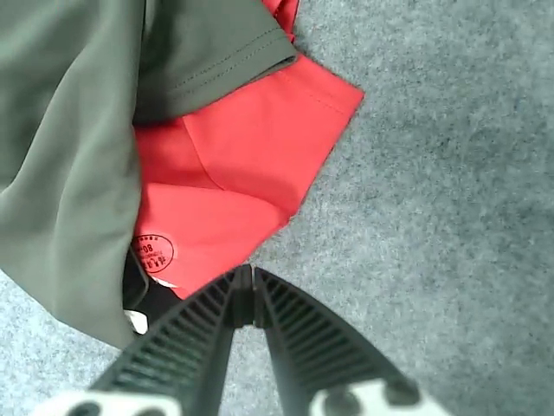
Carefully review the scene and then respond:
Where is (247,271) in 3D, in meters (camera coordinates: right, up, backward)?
(-0.009, -0.021, -0.128)

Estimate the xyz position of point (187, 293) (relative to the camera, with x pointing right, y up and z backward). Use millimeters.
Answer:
(-48, -46, -213)

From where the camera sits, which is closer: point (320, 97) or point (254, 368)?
point (320, 97)

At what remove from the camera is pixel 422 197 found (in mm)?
242

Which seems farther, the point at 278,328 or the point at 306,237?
the point at 306,237

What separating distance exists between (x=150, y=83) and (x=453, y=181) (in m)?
0.186

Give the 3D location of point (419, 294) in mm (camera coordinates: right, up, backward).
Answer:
(91, -54, -248)

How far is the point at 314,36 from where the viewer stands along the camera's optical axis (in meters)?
0.241

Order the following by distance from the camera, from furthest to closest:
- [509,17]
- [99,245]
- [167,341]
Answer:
1. [509,17]
2. [99,245]
3. [167,341]

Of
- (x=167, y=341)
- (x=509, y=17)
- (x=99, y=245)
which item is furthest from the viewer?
(x=509, y=17)

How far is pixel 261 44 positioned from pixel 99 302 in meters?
0.162

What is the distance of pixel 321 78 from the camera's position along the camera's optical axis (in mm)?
235

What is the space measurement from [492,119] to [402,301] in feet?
0.404

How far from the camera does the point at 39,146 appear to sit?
8.07 inches

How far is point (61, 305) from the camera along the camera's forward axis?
0.205 metres

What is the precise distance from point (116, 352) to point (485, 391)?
0.248 metres

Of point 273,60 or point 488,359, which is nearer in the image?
point 273,60

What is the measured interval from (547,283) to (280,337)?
0.716 ft

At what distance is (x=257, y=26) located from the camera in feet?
0.709

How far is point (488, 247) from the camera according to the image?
24.0cm

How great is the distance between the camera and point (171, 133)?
0.222 meters

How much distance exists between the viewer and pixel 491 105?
23.3cm

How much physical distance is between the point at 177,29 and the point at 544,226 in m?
0.240
